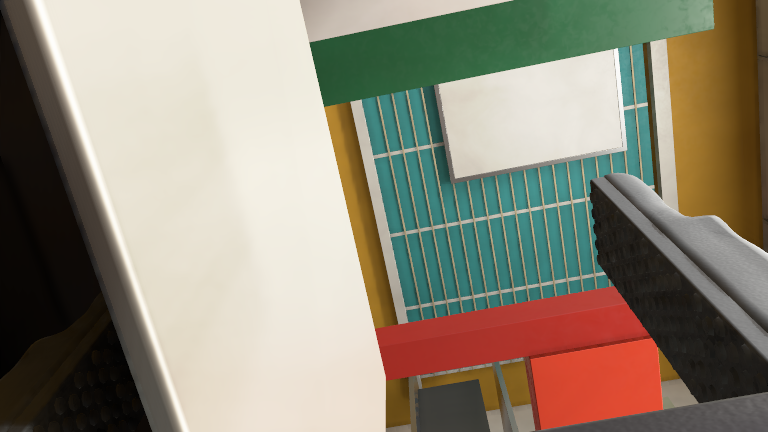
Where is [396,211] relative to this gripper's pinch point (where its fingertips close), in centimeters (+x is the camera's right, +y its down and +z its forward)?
(8.6, -4.3, 468.0)

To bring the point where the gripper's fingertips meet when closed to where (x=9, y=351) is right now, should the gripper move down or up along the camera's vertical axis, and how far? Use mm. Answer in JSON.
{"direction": "down", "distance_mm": 56}

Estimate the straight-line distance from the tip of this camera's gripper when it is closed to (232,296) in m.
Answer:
0.043

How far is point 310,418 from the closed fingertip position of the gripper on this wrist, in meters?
0.056

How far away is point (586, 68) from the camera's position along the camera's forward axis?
14.741ft

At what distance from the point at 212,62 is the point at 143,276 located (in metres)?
0.079

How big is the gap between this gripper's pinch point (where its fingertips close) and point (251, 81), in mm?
72

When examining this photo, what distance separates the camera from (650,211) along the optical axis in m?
0.148

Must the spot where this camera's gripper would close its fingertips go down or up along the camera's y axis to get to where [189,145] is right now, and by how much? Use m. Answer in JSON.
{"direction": "up", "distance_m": 0.027}

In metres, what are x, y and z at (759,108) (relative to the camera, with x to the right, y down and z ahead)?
(2.427, -0.695, 4.640)

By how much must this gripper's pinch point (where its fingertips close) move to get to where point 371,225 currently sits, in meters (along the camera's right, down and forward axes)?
(-0.084, 0.053, 4.732)

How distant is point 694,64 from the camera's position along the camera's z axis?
4556mm

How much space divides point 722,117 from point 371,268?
8.282ft

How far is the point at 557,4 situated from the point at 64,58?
225.2 cm

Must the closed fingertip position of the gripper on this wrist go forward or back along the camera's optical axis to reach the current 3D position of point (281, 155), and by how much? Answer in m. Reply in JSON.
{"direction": "forward", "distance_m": 0.055}

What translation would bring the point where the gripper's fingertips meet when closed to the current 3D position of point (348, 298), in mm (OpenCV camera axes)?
(-15, 26, 150)

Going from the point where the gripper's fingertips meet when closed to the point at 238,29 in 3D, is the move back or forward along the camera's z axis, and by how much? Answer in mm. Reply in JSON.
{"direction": "forward", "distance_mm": 26}

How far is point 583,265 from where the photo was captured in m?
4.988

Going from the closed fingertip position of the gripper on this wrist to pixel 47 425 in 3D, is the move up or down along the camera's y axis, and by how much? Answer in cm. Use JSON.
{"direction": "down", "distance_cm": 2.4}

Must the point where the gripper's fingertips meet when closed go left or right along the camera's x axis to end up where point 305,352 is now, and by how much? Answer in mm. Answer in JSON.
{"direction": "left", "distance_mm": 23}
